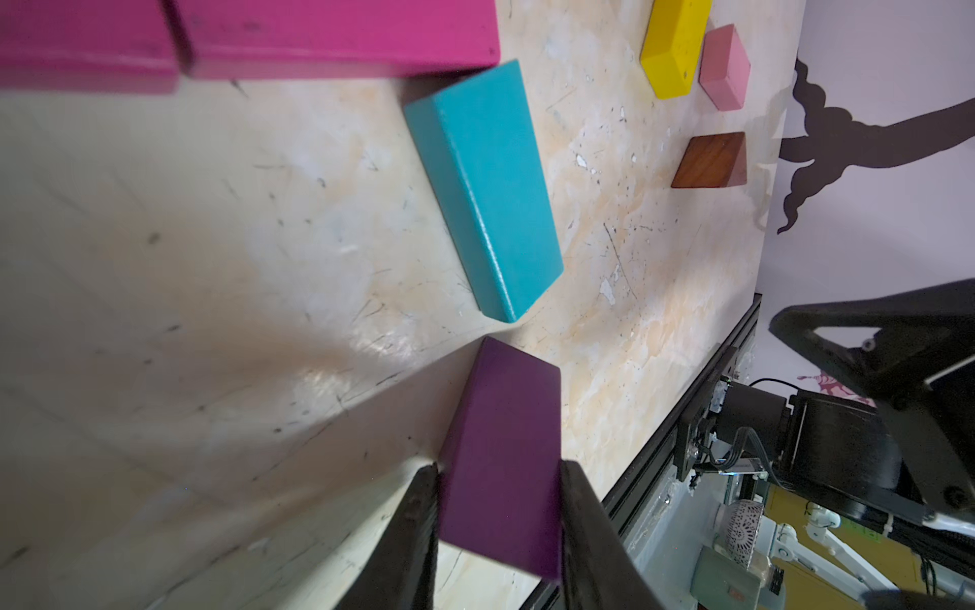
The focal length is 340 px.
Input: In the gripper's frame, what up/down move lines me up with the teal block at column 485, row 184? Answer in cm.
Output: up by 7
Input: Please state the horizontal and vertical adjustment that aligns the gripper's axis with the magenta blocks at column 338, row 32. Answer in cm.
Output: left by 3, then up by 10
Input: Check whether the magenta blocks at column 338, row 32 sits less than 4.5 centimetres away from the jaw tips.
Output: no
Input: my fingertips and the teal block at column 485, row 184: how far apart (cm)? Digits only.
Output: 8
